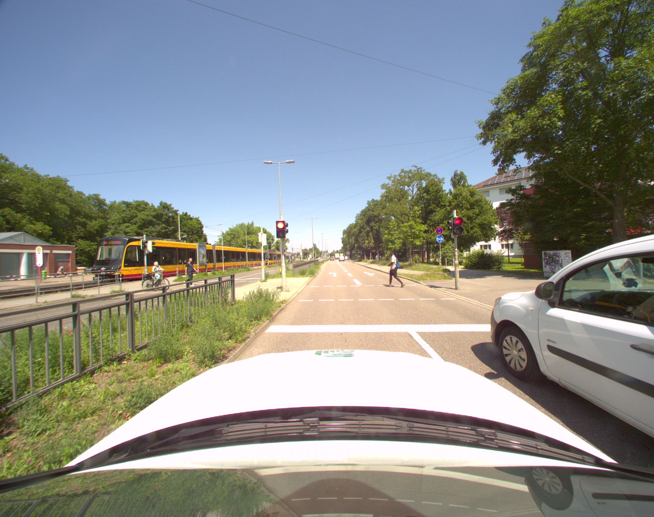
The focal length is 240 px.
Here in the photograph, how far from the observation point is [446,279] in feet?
44.3

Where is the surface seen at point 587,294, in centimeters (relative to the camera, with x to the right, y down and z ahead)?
(254, 37, 243)

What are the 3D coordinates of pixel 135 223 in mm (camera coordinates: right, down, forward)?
(-44177, -7426, 55037)

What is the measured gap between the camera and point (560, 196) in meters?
12.6

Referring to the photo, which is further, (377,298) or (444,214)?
(444,214)

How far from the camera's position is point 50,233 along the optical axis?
152ft

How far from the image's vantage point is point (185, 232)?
224 ft

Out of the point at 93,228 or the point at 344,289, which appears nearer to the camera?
the point at 344,289

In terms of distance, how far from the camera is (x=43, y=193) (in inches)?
1830

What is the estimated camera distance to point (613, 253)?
2.08m

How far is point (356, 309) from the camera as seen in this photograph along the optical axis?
6.97 m

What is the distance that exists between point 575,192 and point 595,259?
1438 centimetres

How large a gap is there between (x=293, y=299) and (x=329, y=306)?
1.65 m

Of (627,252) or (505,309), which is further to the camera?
(505,309)

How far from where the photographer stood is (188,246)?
2459cm

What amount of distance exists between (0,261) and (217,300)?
98.0 feet

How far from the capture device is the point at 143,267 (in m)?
18.6

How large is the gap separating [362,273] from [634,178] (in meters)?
16.2

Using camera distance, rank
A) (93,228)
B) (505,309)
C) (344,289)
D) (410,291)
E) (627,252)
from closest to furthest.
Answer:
(627,252), (505,309), (410,291), (344,289), (93,228)

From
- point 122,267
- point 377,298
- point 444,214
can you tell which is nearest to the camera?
point 377,298

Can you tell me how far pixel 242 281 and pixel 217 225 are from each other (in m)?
14.8

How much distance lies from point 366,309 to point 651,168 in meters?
13.7

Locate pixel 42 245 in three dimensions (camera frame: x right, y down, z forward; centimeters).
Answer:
(-2819, -109, 2382)
